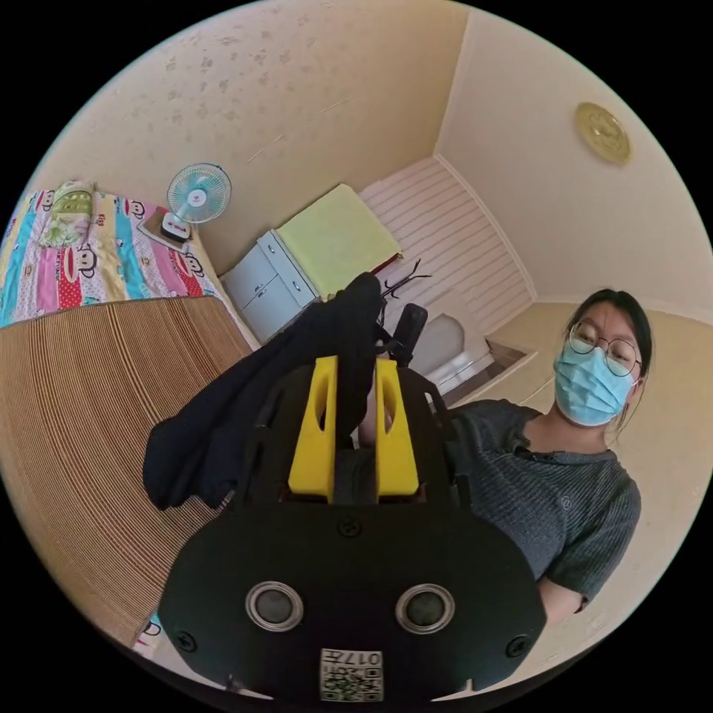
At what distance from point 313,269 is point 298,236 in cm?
61.2

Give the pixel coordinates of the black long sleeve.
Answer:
[223, 423]

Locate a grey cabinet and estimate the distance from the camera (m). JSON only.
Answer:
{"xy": [271, 282], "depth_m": 2.843}

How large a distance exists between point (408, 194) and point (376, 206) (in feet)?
1.995

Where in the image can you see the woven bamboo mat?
(82, 416)

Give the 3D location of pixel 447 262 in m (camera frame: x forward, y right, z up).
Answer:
(3.108, 1.474, 1.721)

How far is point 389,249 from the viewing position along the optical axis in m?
2.792

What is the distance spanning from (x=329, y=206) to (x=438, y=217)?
72.45 inches

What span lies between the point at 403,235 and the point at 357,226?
0.827m

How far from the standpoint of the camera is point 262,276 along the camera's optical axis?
283.4 centimetres

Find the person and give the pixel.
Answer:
(549,475)

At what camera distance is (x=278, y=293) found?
9.455 feet

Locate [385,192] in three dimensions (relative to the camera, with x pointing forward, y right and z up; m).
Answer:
(2.842, 0.424, 2.934)

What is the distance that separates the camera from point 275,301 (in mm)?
2928

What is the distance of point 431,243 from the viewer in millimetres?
3037

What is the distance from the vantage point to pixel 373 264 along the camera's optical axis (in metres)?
2.836

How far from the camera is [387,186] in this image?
9.221 ft

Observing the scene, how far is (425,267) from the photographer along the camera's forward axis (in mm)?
3150
